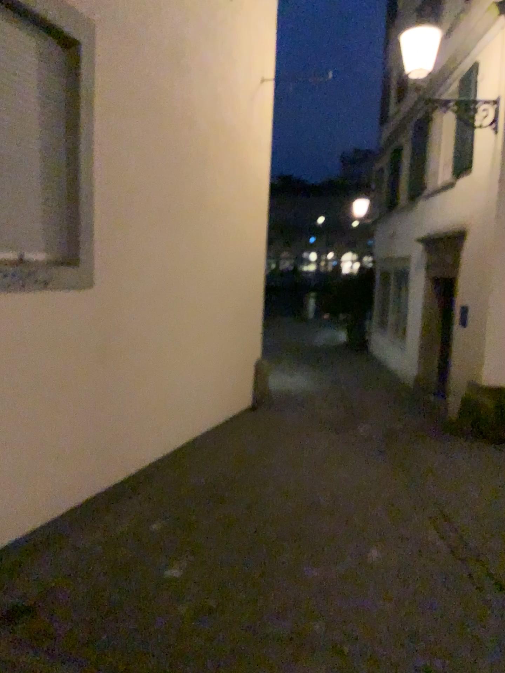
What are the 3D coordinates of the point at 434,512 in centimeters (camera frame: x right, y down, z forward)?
(134, 135, 414)

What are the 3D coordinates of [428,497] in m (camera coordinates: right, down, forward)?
(1.41, 1.34, 4.50)

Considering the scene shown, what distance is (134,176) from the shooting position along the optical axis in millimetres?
3998

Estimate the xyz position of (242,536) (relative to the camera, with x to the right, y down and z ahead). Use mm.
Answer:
(-58, 1271, 3457)

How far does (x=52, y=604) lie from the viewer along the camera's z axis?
2.55 meters

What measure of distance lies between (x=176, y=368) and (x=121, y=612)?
2650mm

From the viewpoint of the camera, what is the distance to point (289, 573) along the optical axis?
300 centimetres

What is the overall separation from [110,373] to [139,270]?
810 mm

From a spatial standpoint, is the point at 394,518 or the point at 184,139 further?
the point at 184,139

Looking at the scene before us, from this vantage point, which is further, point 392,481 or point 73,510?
point 392,481

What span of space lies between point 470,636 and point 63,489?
2319 mm

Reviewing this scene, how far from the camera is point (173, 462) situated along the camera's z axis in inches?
190

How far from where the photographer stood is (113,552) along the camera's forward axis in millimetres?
3109

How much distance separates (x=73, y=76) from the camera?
326 centimetres

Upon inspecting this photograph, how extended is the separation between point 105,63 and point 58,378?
197cm

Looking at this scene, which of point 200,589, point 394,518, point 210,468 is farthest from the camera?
point 210,468

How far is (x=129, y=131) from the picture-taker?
3.87 metres

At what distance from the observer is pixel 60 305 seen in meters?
3.23

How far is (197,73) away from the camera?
4.99 metres

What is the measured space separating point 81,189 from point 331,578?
263 cm

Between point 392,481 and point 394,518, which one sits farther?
point 392,481

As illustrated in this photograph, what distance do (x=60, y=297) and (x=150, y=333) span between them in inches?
49.1

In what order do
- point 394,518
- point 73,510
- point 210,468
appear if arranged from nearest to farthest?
point 73,510, point 394,518, point 210,468
